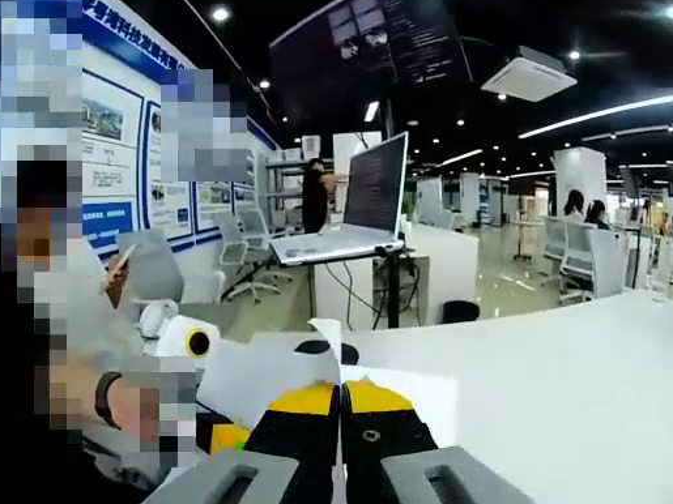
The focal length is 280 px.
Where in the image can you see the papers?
(267,372)

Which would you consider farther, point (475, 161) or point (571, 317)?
point (475, 161)

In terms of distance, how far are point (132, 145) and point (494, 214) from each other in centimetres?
534.6

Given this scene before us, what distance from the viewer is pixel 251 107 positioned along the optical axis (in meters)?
3.644

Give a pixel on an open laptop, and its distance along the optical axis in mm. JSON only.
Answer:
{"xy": [352, 208], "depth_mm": 829}

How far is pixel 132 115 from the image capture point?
4.236ft

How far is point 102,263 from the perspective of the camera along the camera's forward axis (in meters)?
1.153

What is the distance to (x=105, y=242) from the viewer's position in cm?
117.7

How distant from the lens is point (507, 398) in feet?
0.830

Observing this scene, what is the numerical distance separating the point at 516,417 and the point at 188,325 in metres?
0.361

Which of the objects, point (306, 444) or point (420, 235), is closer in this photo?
point (306, 444)

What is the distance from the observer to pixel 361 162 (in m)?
0.783

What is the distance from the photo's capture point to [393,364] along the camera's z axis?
371mm

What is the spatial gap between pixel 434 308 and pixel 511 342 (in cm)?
162.7

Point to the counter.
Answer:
(574, 385)

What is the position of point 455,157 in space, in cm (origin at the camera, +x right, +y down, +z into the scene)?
(213.3, -171.9, 442.5)

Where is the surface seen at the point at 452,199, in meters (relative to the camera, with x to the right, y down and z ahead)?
(2.175, -1.002, 4.774)

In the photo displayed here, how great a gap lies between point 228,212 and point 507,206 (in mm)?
4679

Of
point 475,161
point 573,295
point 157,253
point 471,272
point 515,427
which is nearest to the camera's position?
point 515,427

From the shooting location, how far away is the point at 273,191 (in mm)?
5124
